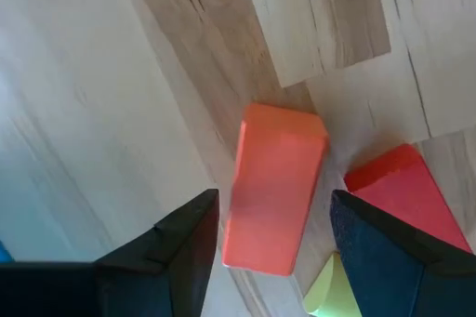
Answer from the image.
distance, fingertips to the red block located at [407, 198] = 2.1 inches
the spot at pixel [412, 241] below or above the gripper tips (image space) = below
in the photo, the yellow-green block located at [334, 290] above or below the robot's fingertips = below
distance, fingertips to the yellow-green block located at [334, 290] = 2.5 inches
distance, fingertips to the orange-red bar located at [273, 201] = 0.2 inches
